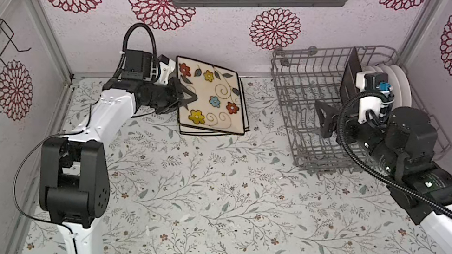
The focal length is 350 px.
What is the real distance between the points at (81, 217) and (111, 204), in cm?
40.2
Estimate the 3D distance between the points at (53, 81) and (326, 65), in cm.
97.7
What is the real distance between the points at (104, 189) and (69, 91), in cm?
77.4
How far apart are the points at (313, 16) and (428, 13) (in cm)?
33.9
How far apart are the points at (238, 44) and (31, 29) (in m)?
0.66
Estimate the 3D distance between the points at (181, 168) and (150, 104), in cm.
25.0
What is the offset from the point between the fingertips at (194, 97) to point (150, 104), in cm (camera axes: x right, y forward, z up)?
-9.9, -10.6, -2.0
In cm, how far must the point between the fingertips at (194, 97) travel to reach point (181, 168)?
21.4
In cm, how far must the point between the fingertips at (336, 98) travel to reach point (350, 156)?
21.5
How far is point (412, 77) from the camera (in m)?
1.19
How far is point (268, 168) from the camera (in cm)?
99.6
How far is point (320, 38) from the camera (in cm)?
117.0
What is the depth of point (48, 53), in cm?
115.9
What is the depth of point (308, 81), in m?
1.21
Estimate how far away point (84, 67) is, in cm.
125.0
